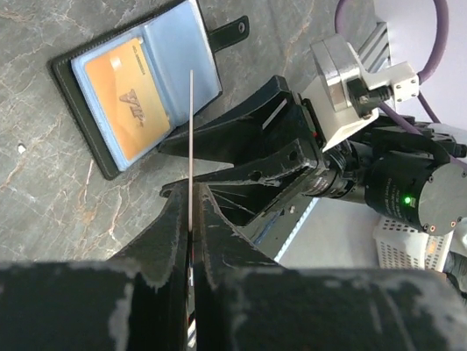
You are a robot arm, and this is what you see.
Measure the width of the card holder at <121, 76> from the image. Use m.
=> 0.099 m
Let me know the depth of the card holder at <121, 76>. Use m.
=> 0.295 m
